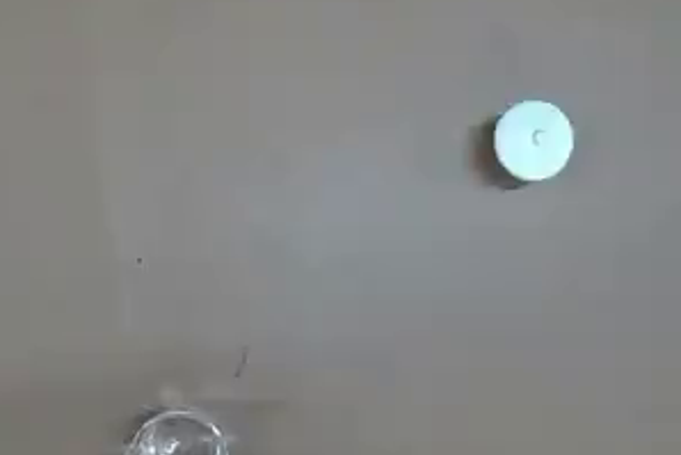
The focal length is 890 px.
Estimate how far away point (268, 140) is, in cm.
60.1
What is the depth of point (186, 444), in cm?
59.4
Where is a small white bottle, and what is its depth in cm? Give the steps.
Pixel: (535, 142)
Endpoints: (492, 141), (574, 141)
Size in the image = 574 - 492 = 82 px
Physical size ≈ 5.4 cm
Distance = focal length · physical size / size in the image = 890 · 5.4 / 82 = 58.6 cm
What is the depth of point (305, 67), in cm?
60.1
